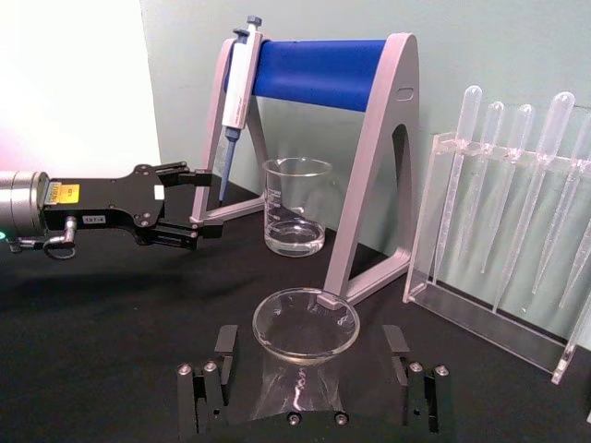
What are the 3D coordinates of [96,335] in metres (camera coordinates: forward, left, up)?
(0.342, 0.186, -0.108)

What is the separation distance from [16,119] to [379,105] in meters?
0.877

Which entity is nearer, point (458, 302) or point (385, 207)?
point (458, 302)

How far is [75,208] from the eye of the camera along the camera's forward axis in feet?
0.996

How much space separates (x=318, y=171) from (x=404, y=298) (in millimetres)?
206

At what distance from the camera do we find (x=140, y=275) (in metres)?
0.437

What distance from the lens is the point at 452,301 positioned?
40.2 cm

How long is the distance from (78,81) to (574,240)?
39.83 inches

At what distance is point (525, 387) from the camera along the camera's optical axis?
0.304 meters

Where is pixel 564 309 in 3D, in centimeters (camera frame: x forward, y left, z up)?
(35.7, -26.9, -8.7)

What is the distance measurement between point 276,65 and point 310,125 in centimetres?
13.9

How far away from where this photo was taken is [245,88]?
1.496 ft

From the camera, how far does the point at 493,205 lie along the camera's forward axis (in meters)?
0.383

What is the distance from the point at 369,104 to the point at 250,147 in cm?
38.7

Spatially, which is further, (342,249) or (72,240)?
(342,249)

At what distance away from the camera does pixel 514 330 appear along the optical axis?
0.364 m

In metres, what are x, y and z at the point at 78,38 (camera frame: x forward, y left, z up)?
(0.841, 0.500, 0.429)

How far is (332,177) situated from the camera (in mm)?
556

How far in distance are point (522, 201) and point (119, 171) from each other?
3.182 feet

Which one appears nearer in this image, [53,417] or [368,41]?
[53,417]

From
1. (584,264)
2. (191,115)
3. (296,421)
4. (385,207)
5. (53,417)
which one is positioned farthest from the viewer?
(191,115)

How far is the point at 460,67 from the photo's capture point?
0.375m

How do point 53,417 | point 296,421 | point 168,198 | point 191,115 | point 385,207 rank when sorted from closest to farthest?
point 296,421, point 53,417, point 385,207, point 168,198, point 191,115
